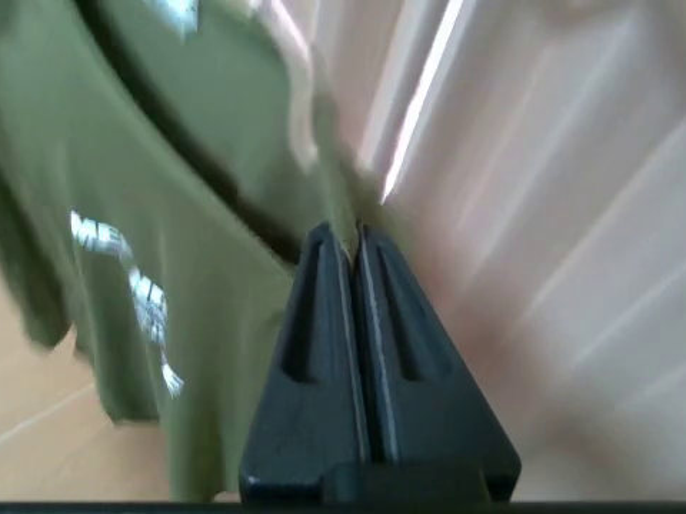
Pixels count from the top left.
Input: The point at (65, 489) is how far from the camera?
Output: 0.867 metres
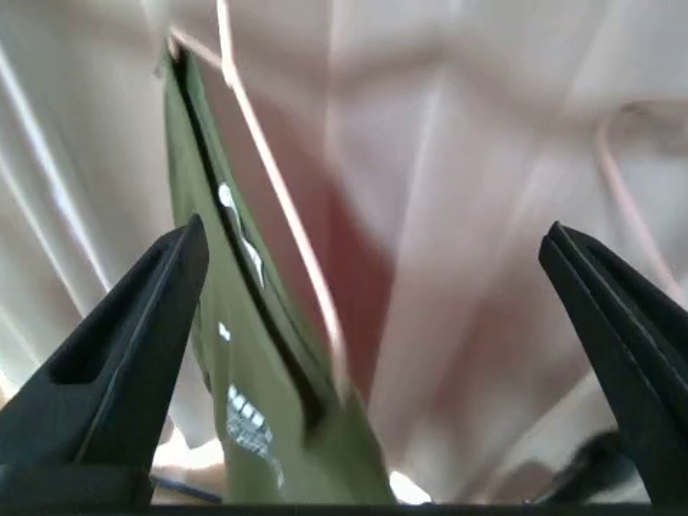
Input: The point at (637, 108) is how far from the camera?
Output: 0.331 metres
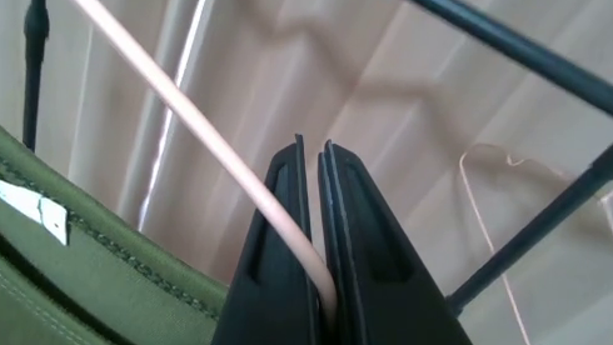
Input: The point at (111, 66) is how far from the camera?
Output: 0.749 metres
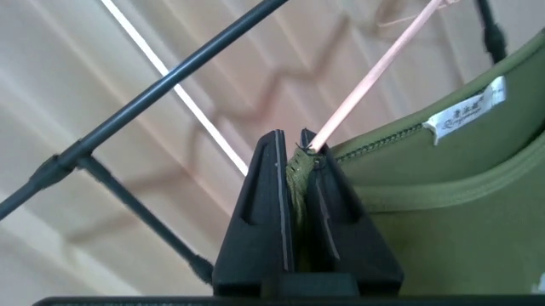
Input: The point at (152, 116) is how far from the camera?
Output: 0.593 metres
